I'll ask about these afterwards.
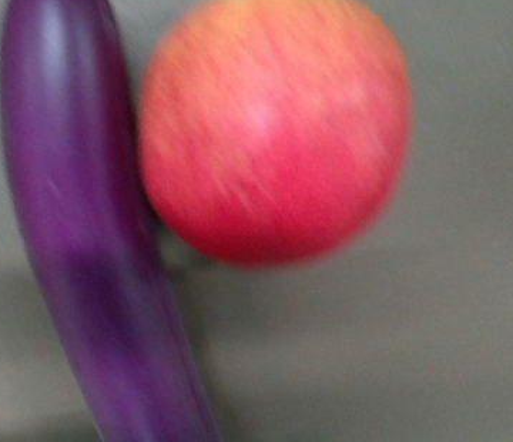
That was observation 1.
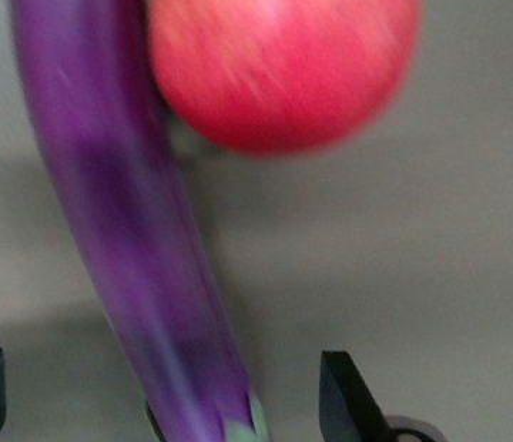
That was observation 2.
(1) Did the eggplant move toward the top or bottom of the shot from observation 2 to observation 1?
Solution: bottom
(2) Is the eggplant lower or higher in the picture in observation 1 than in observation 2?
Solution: lower
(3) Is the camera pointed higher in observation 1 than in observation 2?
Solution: yes
